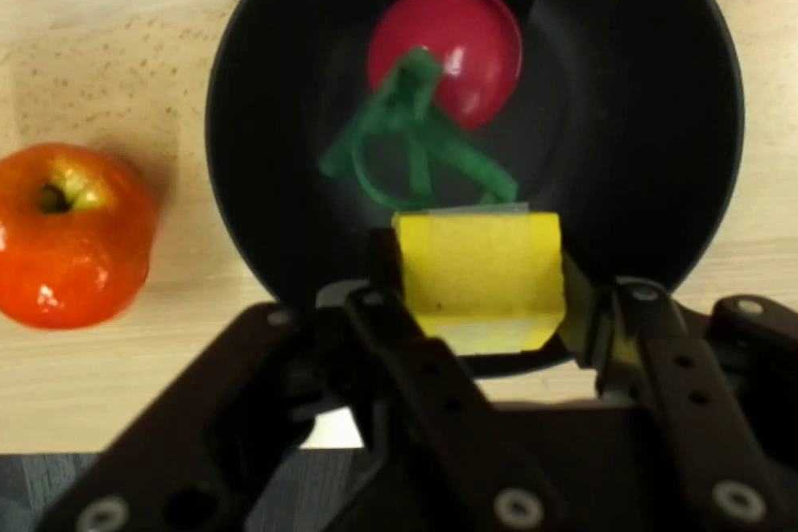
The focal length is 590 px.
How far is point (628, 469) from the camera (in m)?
0.082
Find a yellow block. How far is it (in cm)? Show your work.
Location: (484, 278)
Endpoints: (403, 287), (565, 278)
Apparent span = √((565 - 403)² + (287 - 278)²) = 162 px
True span ≈ 4.1 cm
Depth = focal length × true span / apparent span = 590 × 4.1 / 162 = 14.9 cm
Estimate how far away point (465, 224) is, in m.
0.152
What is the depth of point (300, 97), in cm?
24.2
